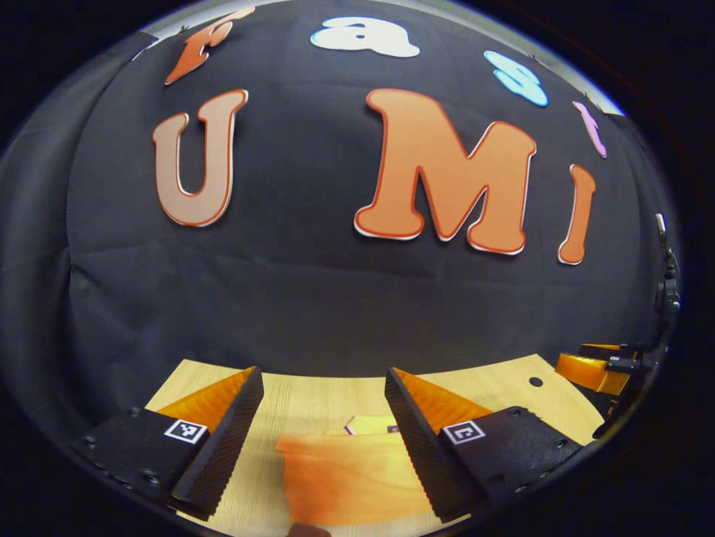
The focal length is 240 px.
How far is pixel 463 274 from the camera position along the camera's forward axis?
44.5 centimetres

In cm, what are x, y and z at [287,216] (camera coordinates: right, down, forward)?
(-11.8, -10.1, 38.4)

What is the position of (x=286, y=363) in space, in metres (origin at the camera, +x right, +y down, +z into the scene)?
(-0.159, 0.250, 0.493)

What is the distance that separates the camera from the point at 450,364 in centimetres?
54.7

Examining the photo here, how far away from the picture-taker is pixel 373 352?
1.649 ft

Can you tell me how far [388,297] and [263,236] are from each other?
0.878 feet

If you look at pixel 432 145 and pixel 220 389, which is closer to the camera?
pixel 220 389

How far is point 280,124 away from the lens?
31.6 centimetres

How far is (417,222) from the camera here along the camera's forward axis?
400mm

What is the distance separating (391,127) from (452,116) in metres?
0.135

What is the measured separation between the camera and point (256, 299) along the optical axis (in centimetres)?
42.9

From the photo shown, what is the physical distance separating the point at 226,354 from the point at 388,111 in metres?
0.663

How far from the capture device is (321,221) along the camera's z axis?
396 mm

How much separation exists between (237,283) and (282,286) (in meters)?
0.091

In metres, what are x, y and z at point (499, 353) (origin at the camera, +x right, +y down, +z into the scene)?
(0.427, 0.276, 0.571)

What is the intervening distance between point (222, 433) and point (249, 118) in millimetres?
457

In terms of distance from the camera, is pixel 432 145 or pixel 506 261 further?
pixel 506 261

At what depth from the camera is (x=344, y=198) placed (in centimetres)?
38.7

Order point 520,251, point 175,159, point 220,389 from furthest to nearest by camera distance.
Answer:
point 520,251
point 175,159
point 220,389

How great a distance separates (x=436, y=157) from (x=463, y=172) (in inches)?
2.48

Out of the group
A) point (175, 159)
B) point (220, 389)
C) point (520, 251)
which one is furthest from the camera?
point (520, 251)

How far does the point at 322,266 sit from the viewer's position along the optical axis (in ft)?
1.390
